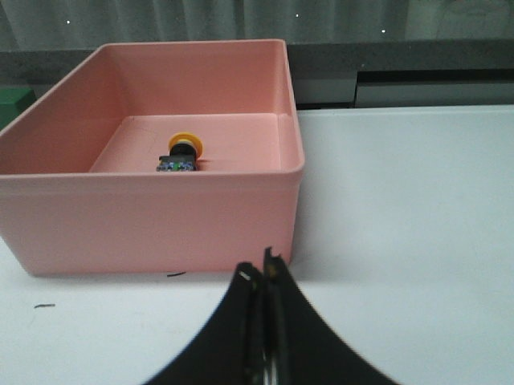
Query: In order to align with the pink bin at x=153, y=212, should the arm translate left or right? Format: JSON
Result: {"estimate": "left"}
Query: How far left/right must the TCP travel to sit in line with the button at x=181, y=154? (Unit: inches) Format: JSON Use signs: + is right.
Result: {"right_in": -3.3}
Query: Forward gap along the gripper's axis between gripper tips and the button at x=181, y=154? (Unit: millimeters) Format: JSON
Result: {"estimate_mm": 309}
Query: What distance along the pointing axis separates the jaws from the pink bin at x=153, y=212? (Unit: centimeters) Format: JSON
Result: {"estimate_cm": 15.9}
